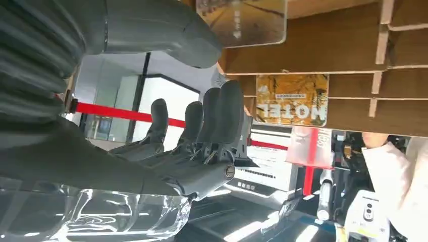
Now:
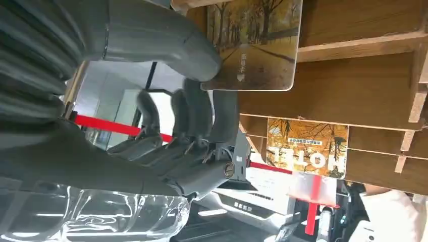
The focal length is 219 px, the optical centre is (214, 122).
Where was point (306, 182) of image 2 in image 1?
[302, 148]
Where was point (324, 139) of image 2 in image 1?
[307, 92]
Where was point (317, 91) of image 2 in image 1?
[298, 45]
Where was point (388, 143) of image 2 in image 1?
[361, 88]
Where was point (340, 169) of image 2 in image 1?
[322, 117]
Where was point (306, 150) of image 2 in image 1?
[292, 104]
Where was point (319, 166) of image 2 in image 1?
[304, 117]
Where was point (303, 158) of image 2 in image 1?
[289, 111]
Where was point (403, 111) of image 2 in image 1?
[370, 54]
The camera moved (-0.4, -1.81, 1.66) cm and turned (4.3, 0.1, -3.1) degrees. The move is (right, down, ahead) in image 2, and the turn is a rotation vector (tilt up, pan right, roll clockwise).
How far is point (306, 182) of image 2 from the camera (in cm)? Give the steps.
Match in image 1: (302, 148)
Lens distortion: small
With the camera's turn undone = (302, 148) rotated by (-4.3, -0.1, 3.1) degrees = (301, 170)
Disparity in y = 170 - 182 = -12 px
Pixels from centre = 170 - 122 = 48 px
Depth = (focal length * move down - pixels from centre * move ahead) / disparity = (219 * (-1.81) - 48 * 1.66) / (-12) = (-396.39 - 79.68) / (-12) = -476.07 / (-12) = 39.7 cm
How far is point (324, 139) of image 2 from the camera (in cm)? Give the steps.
Match in image 1: (307, 92)
Lens distortion: small
With the camera's turn undone = (307, 92) rotated by (-4.3, -0.1, 3.1) degrees = (307, 114)
Disparity in y = 114 - 139 = -25 px
Pixels from centre = 114 - 122 = -8 px
Depth = (focal length * move down - pixels from centre * move ahead) / disparity = (219 * (-1.81) - (-8) * 1.66) / (-25) = (-396.39 - (-13.28)) / (-25) = -383.11 / (-25) = 15.3 cm
